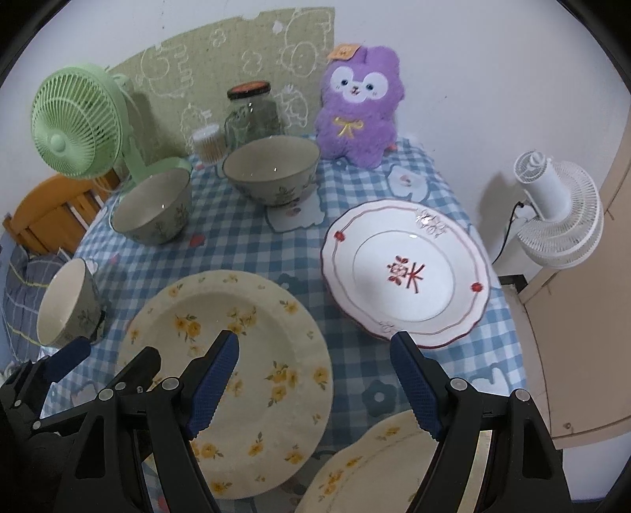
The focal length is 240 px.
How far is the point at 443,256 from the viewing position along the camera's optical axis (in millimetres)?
252

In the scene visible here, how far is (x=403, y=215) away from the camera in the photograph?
0.27 metres

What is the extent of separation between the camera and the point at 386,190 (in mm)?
333

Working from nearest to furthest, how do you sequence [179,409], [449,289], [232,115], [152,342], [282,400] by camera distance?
[179,409] < [282,400] < [152,342] < [449,289] < [232,115]

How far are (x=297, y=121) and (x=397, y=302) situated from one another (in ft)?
1.29

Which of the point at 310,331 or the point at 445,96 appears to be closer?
the point at 310,331

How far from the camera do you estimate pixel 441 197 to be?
0.31 m

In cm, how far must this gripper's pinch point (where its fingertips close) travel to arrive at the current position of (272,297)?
8.9

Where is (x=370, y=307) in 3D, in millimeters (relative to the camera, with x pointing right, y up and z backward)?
(53, -34, -223)

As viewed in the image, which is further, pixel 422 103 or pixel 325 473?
pixel 422 103

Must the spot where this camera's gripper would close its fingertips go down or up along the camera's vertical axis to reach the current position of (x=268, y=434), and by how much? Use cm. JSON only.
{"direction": "down", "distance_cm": 8.8}

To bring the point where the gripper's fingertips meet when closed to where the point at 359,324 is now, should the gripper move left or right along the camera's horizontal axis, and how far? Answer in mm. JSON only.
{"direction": "right", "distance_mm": 36}

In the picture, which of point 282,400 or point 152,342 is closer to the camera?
point 282,400

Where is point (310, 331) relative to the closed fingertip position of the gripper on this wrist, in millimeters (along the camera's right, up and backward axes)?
(-4, -12, -61)

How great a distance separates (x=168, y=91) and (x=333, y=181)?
0.39 metres

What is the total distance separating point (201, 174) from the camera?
38.7 centimetres

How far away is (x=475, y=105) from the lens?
347 millimetres

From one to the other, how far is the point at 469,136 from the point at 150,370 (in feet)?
2.17

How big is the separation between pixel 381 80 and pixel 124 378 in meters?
0.44

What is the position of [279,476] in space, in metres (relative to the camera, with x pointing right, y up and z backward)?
(-0.024, -0.143, -0.123)

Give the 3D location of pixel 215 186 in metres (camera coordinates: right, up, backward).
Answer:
(-0.164, 0.141, -0.367)

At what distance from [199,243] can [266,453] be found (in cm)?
25.9

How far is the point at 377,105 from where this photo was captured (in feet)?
0.97

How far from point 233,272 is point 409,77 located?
46.0 cm

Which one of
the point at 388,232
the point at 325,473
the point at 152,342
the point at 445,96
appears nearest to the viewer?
the point at 325,473

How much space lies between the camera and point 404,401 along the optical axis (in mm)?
176

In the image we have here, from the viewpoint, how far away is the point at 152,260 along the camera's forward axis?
11.22 inches
